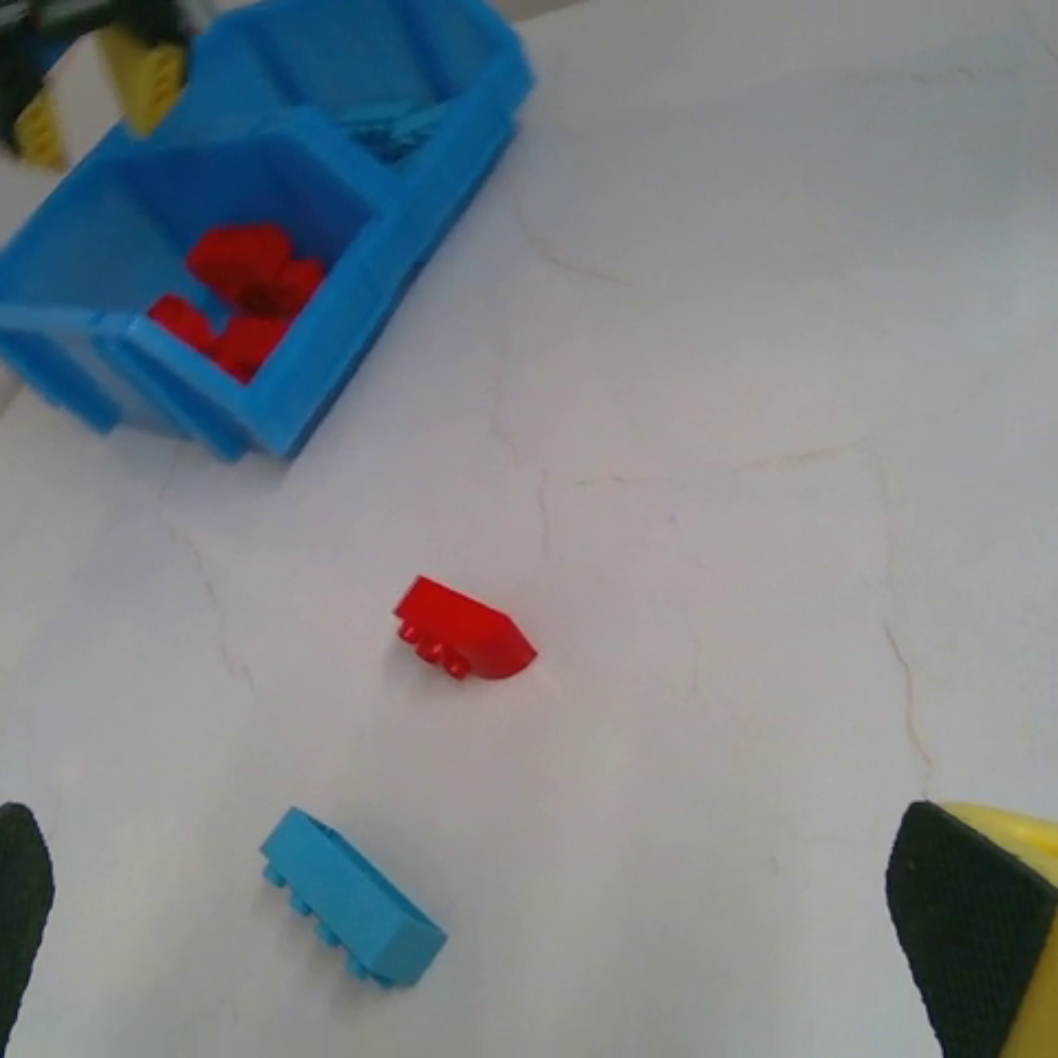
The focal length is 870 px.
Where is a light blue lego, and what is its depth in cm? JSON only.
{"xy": [389, 937], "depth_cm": 26.5}
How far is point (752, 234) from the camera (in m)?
0.420
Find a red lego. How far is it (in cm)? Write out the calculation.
Location: (452, 629)
Endpoints: (398, 608), (526, 667)
Size in pixels = √((526 − 398)² + (667 − 608)²) = 141 px
Real size ≈ 5.4 cm
Depth = focal length × real size ÷ size in pixels = 870 × 5.4 ÷ 141 = 33.3 cm
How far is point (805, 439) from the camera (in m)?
0.340
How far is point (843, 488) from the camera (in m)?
0.321
